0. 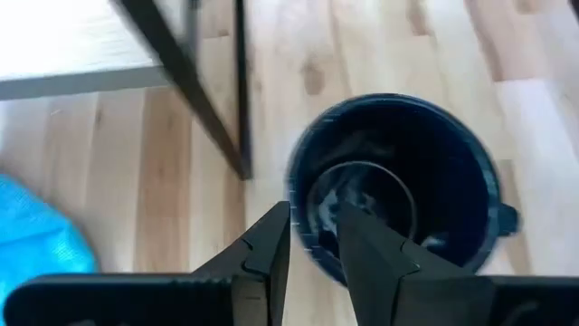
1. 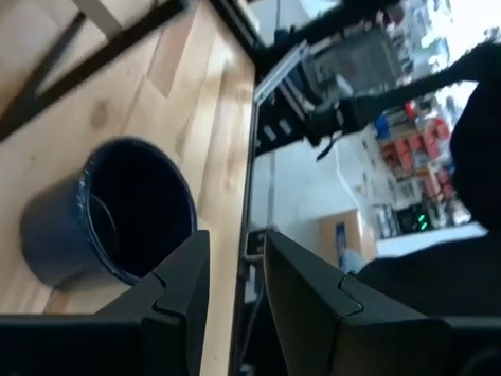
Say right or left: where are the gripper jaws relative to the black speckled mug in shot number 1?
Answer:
right
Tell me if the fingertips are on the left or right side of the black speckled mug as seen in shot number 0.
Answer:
left
